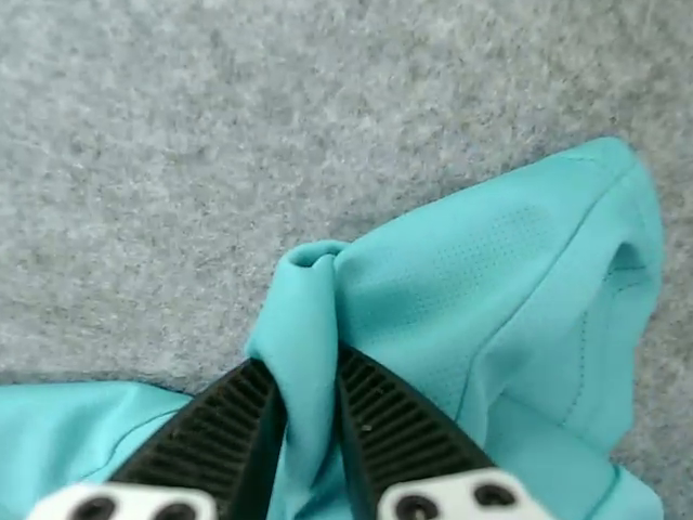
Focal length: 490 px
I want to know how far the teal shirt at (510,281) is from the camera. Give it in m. The camera is 0.117 meters from the teal shirt at (510,281).
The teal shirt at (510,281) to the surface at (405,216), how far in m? My estimate is 0.030 meters.
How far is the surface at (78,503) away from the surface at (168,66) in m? About 0.095 meters.
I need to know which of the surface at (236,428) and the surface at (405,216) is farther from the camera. The surface at (405,216) is the more distant one.
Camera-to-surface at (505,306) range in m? It's 0.117 meters away.
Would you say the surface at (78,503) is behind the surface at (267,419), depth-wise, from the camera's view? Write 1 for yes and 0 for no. 0
